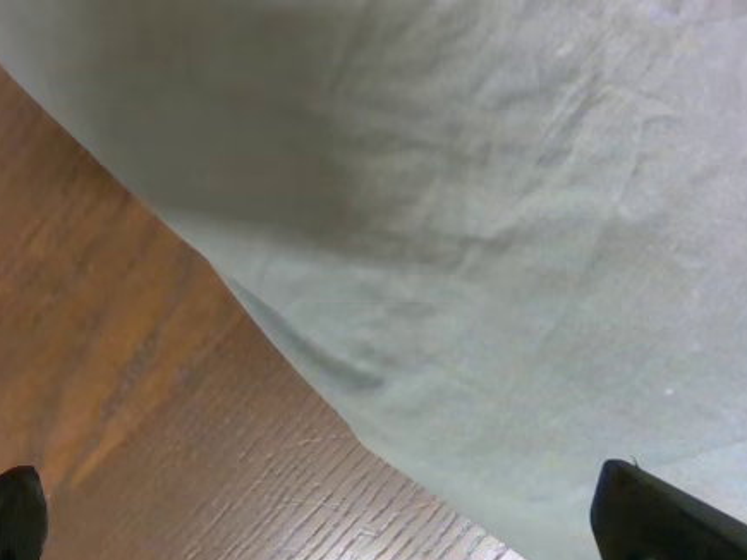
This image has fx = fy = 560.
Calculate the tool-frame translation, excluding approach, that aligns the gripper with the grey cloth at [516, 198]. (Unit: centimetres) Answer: Move the gripper 6.6 centimetres right and 2.7 centimetres up.
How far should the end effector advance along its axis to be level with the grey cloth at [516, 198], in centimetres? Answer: About 11.2 centimetres, forward only.
